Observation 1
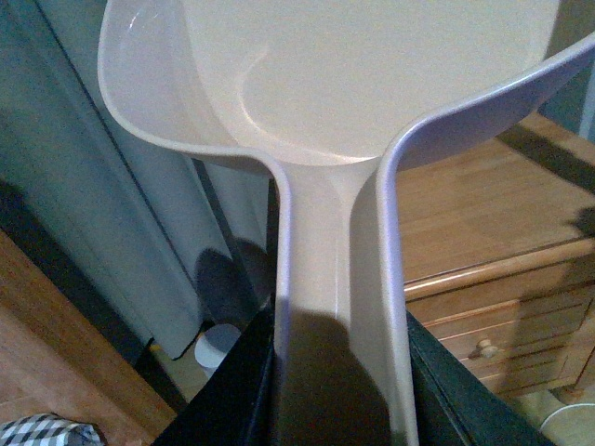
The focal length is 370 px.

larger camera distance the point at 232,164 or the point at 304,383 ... The point at 232,164.
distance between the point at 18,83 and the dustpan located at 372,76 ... 0.66 metres.
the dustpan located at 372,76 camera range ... 0.17 metres.
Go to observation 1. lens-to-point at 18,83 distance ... 0.59 metres.
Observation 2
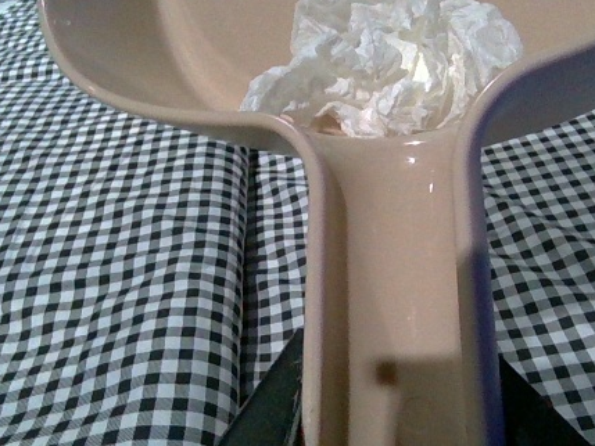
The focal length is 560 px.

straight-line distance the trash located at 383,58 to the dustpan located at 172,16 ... 0.10 metres.
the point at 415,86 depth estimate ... 0.14 metres.
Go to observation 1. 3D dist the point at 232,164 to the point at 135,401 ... 0.47 metres.
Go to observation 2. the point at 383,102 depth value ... 0.14 metres.
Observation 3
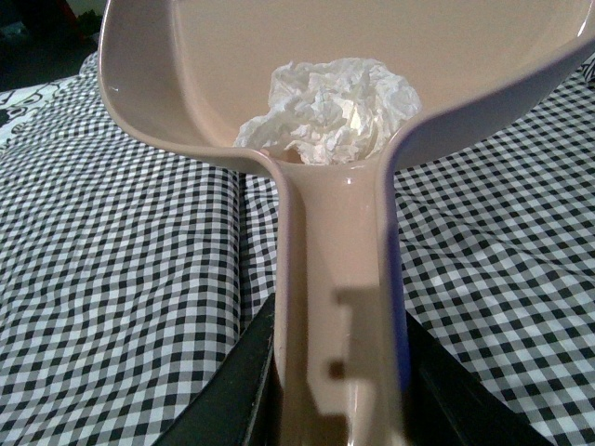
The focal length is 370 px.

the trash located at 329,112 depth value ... 0.14 metres.
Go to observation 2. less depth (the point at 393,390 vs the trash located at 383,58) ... The point at 393,390.
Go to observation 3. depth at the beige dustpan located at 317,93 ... 0.15 metres.
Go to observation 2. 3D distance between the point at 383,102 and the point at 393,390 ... 0.08 metres.
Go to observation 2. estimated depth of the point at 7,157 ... 0.66 metres.
